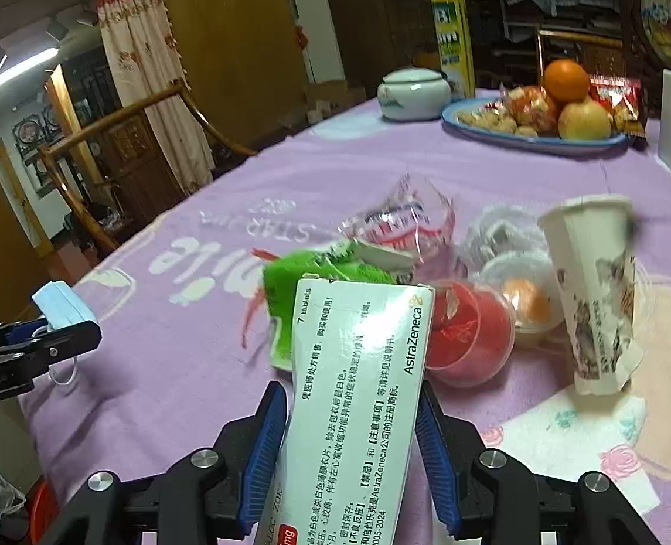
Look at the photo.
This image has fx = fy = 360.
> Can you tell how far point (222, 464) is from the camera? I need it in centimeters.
7.2 cm from the camera.
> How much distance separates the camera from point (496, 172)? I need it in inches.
Approximately 14.5 in.
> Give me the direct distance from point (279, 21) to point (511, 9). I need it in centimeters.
The distance is about 350.4 cm.
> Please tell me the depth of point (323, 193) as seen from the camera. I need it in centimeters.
The depth is 40.1 cm.
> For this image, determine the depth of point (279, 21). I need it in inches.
About 80.5 in.
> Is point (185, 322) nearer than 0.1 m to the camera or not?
no
